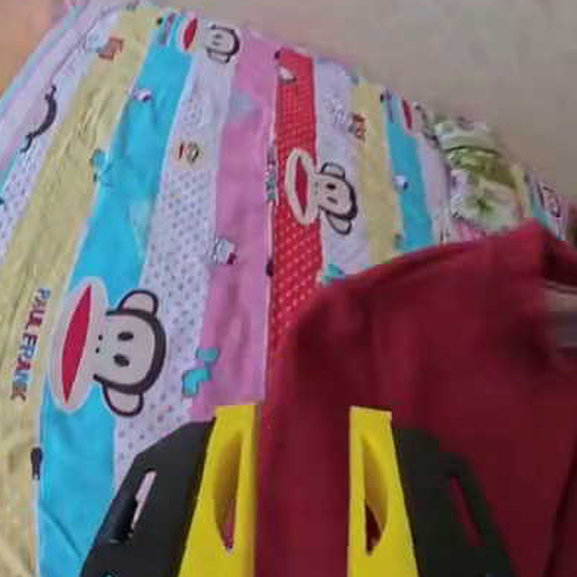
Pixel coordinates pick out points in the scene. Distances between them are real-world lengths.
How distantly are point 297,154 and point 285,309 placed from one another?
1.322 feet

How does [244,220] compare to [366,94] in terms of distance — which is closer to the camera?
[244,220]

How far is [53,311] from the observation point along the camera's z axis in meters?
0.561

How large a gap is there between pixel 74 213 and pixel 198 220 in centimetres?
21.4

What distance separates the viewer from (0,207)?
1.968 feet

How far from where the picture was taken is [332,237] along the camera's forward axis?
845 millimetres

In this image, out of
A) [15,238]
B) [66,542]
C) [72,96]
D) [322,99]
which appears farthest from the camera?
[322,99]

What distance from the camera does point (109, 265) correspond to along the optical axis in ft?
2.076

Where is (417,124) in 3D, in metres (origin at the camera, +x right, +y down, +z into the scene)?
(0.371, -0.509, 1.200)

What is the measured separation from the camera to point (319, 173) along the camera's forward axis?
3.027ft

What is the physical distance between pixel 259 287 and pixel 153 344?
20.9 cm

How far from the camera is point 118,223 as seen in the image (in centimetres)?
67.8

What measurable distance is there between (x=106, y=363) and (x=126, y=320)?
72 mm

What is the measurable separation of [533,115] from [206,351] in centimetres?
130.8

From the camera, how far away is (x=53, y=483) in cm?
45.3

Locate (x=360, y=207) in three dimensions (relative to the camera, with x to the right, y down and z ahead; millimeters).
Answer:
(155, -182, 922)

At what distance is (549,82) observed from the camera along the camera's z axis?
1115 mm

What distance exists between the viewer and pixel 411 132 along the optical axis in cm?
116.5

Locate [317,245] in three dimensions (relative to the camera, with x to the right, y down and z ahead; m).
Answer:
(0.056, -0.083, 0.818)

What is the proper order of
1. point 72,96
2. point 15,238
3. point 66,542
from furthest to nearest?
point 72,96
point 15,238
point 66,542

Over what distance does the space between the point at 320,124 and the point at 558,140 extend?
0.899 meters

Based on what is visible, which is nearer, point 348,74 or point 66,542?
point 66,542
